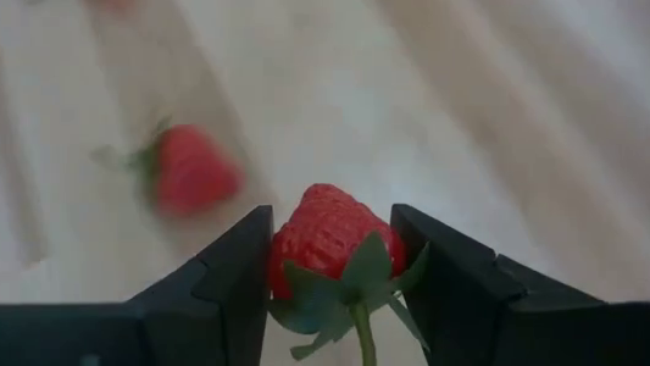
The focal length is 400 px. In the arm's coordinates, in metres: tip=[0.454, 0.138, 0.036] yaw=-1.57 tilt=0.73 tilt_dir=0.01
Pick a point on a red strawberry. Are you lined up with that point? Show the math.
Red strawberry: at (323, 238)
Where the gripper would land if lowered vertically: (334, 218)
Error right in the picture ≈ -0.004 m
Error up in the picture ≈ -0.009 m
Picture right, in the arm's axes = (cos(yaw), sin(yaw)) = (cos(-1.57), sin(-1.57)) = (0.001, -1.000)
Picture up, in the arm's axes = (-sin(yaw), cos(yaw)) = (1.000, 0.001)
Move = error right · picture right + error up · picture up = -0.004 · (0.001, -1.000) + (-0.009) · (1.000, 0.001) = (-0.009, 0.004) m
Goal = tip + move = (0.454, 0.138) + (-0.009, 0.004) = (0.445, 0.142) m
Length of the move = √((-0.009)² + 0.004²) = 0.010 m
Lined up (within 0.02 m)? 0.010 < 0.02, so yes
